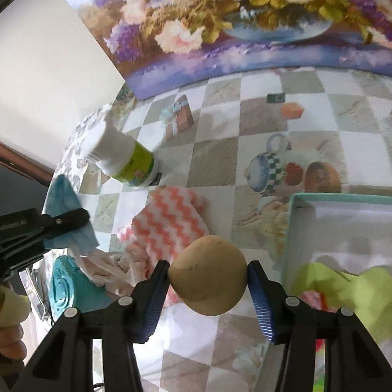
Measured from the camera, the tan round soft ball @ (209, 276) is 10 centimetres away.
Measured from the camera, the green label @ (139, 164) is 24 centimetres away.
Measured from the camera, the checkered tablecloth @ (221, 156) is 23 centimetres away.
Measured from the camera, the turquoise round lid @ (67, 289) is 15 centimetres away.
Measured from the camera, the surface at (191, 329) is 17 centimetres away.
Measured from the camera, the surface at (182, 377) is 15 centimetres away.
